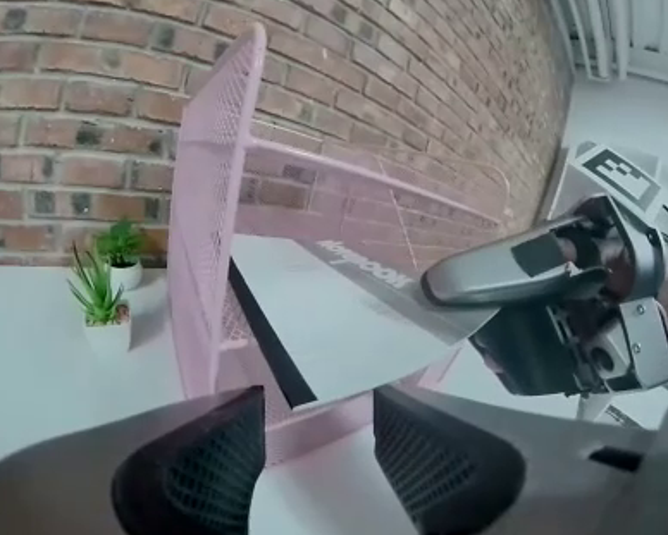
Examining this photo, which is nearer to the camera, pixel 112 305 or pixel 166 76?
pixel 112 305

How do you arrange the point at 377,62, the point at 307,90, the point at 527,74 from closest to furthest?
the point at 307,90
the point at 377,62
the point at 527,74

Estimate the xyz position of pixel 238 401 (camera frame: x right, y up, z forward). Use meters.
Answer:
(-0.032, -0.046, 0.080)

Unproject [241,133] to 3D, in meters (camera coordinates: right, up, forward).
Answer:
(-0.027, 0.041, 0.070)

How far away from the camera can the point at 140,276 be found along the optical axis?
34.3cm

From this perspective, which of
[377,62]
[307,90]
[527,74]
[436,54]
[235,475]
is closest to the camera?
[235,475]

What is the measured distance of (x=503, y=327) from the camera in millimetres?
132

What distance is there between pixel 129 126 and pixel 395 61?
597mm

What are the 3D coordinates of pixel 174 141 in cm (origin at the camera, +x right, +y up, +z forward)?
(-26.2, 21.0, 35.9)

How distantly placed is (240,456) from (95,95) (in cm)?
49.0

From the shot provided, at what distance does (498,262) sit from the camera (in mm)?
118

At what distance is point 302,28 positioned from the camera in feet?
1.261

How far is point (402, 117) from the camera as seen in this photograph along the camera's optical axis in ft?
2.047

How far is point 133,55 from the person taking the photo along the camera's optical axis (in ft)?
0.847

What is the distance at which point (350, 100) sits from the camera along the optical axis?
0.517 meters

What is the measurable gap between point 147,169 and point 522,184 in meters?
1.845

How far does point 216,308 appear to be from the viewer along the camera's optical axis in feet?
0.302

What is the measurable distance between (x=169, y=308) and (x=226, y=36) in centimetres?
45.2

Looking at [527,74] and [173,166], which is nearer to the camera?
[173,166]

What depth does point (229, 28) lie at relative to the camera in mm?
319

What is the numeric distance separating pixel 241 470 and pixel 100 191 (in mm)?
464

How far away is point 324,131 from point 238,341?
1.723 ft

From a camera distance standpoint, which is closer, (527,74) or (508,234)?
(527,74)
